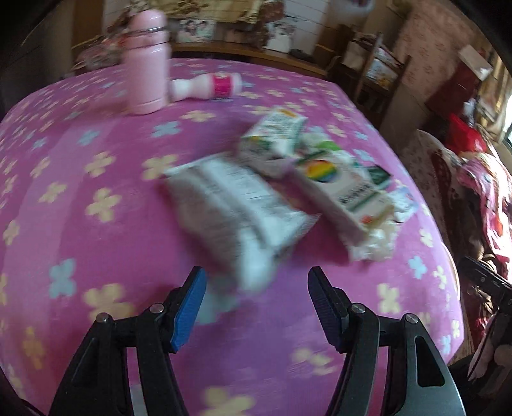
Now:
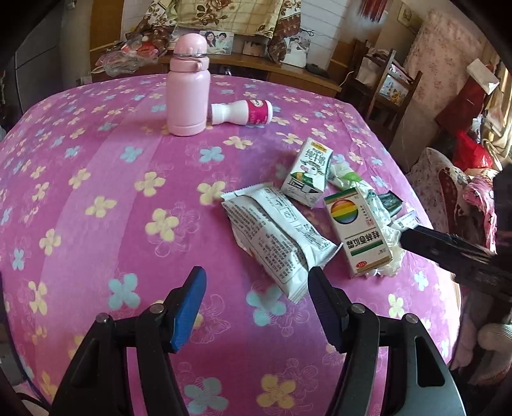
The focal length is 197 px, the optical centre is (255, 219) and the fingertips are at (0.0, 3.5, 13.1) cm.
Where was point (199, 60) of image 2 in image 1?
[154, 33]
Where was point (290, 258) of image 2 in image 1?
[241, 236]
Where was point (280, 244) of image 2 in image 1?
[227, 219]
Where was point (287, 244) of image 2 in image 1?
[236, 218]
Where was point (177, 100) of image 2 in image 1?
[133, 77]
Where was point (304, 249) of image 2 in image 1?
[261, 224]
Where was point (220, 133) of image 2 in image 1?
[180, 109]
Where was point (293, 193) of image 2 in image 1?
[252, 162]
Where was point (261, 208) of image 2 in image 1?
[207, 179]
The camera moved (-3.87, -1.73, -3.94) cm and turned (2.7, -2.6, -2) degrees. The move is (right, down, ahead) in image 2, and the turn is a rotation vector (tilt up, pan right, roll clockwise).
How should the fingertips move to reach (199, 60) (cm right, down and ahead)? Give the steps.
In image 1: (154, 33)
Lens distortion: too large to triangulate
Estimated depth ≈ 19.1 cm
Right of the camera ≈ -7.5 cm
Down from the camera ≈ -21.5 cm
Offset = (right, down, depth) - fingertips = (-7.5, -21.5, 19.1) - (0.0, 3.5, 13.1) = (-7.5, -25.0, 6.0) cm
Is that point where the fingertips would close? no
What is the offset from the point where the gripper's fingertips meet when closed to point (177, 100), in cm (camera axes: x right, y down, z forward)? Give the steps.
In image 1: (133, 77)
Lens distortion: too large to triangulate
Estimated depth ≈ 23.0 cm
Right of the camera ≈ -11.3 cm
Down from the camera ≈ -17.3 cm
Offset = (right, down, depth) - fingertips = (-11.3, -17.3, 23.0) - (0.0, 3.5, 13.1) = (-11.3, -20.8, 9.9) cm
Is that point where the fingertips would close? no
